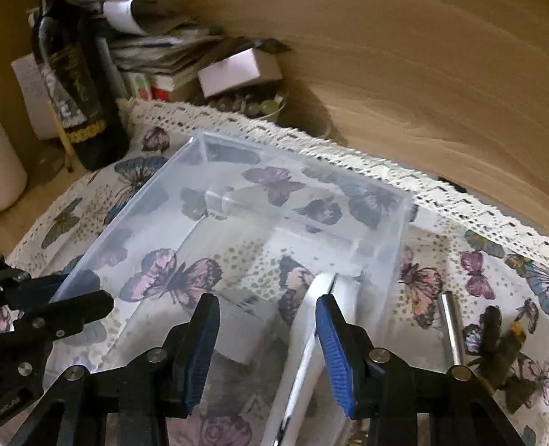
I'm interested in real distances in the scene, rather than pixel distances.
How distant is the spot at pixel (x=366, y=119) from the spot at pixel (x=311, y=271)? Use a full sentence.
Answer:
A string stretched from the spot at pixel (x=311, y=271) to the spot at pixel (x=366, y=119) would measure 21.5 centimeters.
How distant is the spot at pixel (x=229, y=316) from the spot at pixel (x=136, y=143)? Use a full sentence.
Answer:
A string stretched from the spot at pixel (x=136, y=143) to the spot at pixel (x=229, y=316) would measure 25.9 centimeters.
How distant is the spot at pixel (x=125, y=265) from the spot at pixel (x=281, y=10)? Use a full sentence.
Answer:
A string stretched from the spot at pixel (x=281, y=10) to the spot at pixel (x=125, y=265) would measure 31.7 centimeters.
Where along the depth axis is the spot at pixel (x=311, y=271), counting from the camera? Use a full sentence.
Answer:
The spot at pixel (x=311, y=271) lies at roughly 21.5 centimeters from the camera.
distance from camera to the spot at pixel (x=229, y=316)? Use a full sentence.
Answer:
The z-distance from the camera to the spot at pixel (x=229, y=316) is 19.1 centimeters.
